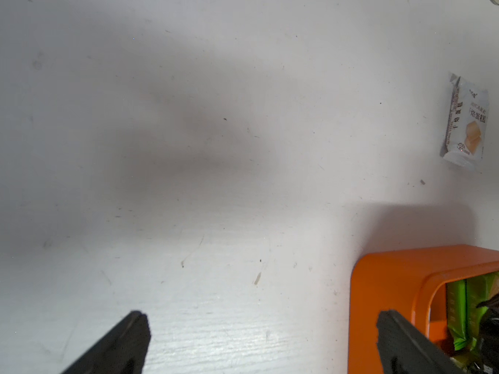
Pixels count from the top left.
Query: Fill the blank with left or right so the sentence is incorrect for the camera view: 'The gripper is not to the ___ of the white packet located at column 463, row 147.'
Result: left
Query: If pixels are streamed from the bottom row upward, does the green packet located at column 456, row 290 arrive after the white packet located at column 463, row 147?
Result: no
Query: If you convert top-origin pixel y to y-up coordinates using y' = height - y, which has the larger y', the green packet located at column 456, row 290 or the white packet located at column 463, row 147?
Result: the white packet
